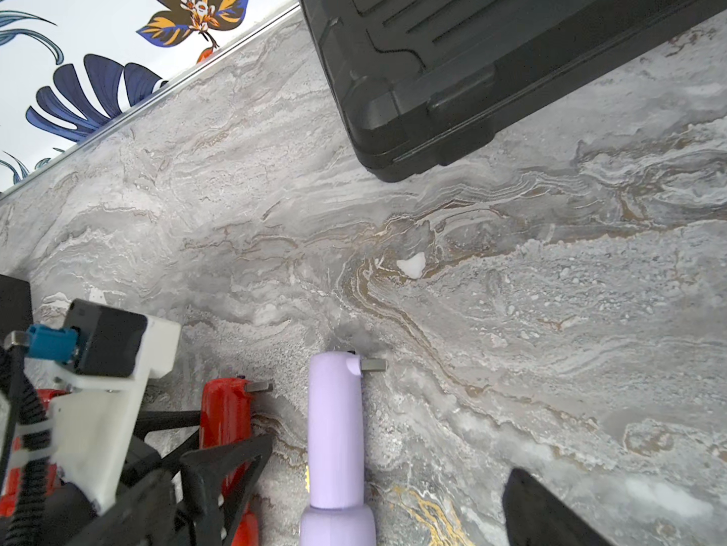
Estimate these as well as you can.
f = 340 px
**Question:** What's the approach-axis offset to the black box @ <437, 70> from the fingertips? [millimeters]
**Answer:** About 168 mm.

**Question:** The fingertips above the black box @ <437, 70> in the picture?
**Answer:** No.

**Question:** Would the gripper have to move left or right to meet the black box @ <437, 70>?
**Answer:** Easy: right.

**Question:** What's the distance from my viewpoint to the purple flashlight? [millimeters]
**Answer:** Maybe 193 mm.

